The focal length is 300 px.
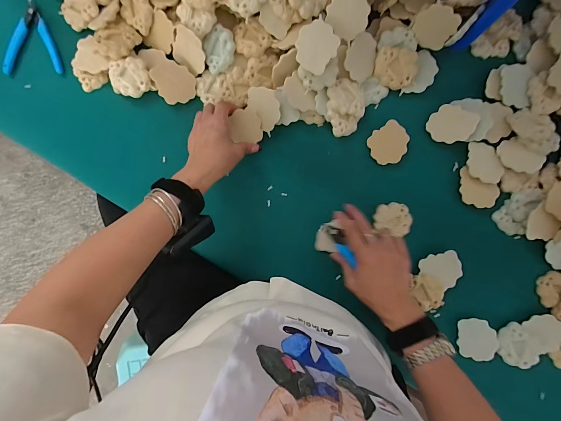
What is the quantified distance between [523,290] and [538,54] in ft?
1.144

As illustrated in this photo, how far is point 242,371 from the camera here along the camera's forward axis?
0.175 metres

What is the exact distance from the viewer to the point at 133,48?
0.462 metres

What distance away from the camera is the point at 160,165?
1.565 feet

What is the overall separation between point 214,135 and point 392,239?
288mm

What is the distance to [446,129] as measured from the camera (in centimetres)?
45.2

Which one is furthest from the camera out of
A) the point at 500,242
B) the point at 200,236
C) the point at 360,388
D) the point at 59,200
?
the point at 59,200

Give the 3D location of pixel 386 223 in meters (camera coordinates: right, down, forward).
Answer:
(0.163, 0.020, 0.467)

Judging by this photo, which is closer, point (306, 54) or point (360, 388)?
point (360, 388)

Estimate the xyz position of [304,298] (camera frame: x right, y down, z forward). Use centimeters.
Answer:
(3.1, 11.1, 38.3)

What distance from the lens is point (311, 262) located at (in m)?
0.479

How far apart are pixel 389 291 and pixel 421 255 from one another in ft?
0.358

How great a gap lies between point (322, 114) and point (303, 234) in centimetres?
18.7

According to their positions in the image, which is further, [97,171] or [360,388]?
[97,171]

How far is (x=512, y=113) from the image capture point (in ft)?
1.483

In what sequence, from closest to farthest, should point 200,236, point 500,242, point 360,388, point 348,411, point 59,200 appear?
point 348,411
point 360,388
point 200,236
point 500,242
point 59,200

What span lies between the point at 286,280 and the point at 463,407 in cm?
23.0

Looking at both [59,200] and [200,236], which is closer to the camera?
[200,236]

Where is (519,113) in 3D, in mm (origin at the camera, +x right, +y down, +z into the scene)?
(356, -145, 452)

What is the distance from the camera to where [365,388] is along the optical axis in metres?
0.219

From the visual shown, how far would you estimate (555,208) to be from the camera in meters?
0.425

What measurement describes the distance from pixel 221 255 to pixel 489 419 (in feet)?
1.227

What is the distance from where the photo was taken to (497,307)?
45.5cm
